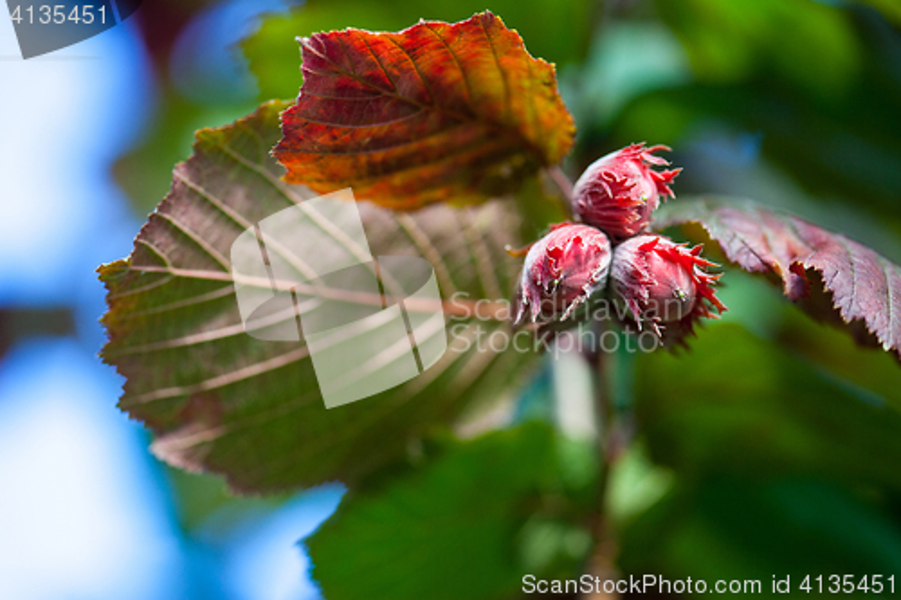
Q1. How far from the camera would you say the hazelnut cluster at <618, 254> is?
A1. 20.4 cm

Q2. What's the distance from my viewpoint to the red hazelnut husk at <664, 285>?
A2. 19.5 cm

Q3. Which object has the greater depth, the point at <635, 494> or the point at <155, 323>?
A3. The point at <635, 494>

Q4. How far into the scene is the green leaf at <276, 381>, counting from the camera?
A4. 25.5 cm

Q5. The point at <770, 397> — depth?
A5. 29.7 cm

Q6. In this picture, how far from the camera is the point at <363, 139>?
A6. 22.1 cm

